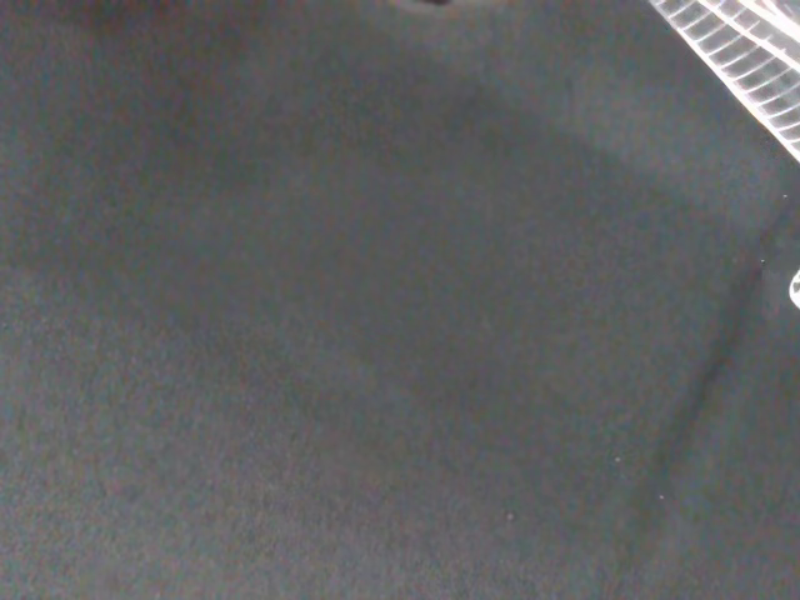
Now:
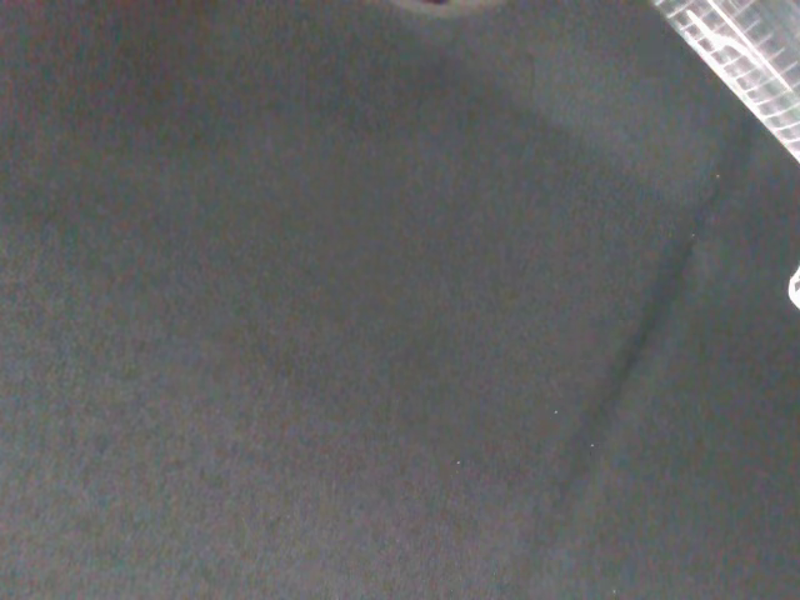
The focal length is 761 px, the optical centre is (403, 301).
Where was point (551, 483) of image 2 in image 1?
[617, 539]
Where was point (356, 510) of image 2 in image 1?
[400, 568]
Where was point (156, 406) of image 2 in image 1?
[188, 454]
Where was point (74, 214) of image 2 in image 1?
[108, 259]
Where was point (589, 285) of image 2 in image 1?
[647, 318]
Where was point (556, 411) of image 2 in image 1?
[618, 458]
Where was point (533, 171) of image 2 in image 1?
[577, 199]
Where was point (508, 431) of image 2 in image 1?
[564, 481]
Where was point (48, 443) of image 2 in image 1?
[79, 493]
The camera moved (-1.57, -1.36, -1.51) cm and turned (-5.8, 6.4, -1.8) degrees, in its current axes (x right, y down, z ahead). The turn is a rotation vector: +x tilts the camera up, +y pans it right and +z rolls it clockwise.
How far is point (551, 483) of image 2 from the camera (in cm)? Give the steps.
Match in image 1: (617, 539)
Lens distortion: small
Corrected for the turn = (617, 539) rotated by (5.8, -6.4, 1.8) degrees = (517, 457)
Disparity in x = 517 - 551 = -34 px
Pixels from centre = 517 - 403 = 114 px
Depth = (focal length * move right - pixels from centre * move ahead) / disparity = (761 * (-1.57) - 114 * (-1.51)) / (-34) = (-1194.77 - (-172.14)) / (-34) = -1022.63 / (-34) = 30.1 cm
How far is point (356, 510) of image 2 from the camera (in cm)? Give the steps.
Match in image 1: (400, 568)
Lens distortion: small
Corrected for the turn = (400, 568) rotated by (5.8, -6.4, 1.8) degrees = (309, 484)
Disparity in x = 309 - 356 = -47 px
Pixels from centre = 309 - 403 = -94 px
Depth = (focal length * move right - pixels from centre * move ahead) / disparity = (761 * (-1.57) - (-94) * (-1.51)) / (-47) = (-1194.77 - 141.94) / (-47) = -1336.71 / (-47) = 28.4 cm
